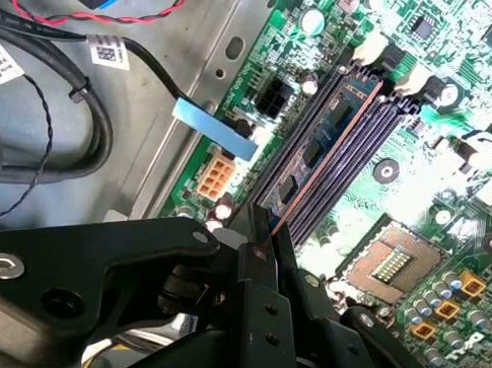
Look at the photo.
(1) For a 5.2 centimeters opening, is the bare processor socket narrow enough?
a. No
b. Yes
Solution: b
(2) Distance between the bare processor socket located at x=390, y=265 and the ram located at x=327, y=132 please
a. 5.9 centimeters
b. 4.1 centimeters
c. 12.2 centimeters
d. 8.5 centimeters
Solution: d
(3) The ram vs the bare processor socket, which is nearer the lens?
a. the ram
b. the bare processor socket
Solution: a
